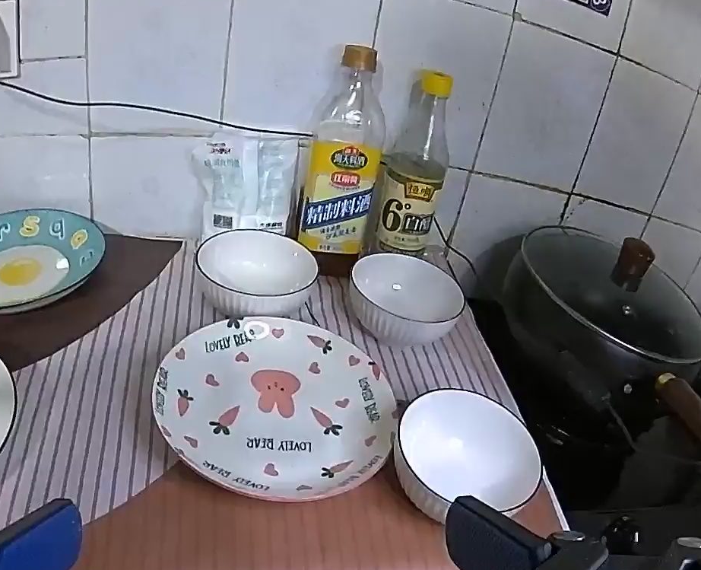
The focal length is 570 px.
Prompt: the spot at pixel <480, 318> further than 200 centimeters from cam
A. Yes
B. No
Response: B

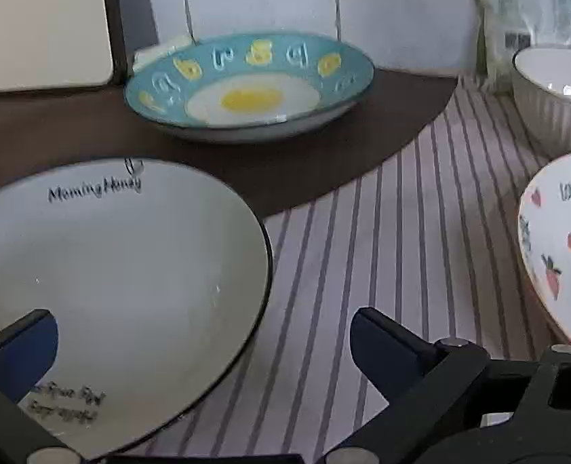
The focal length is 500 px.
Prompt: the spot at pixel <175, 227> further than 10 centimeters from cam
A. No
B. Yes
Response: B

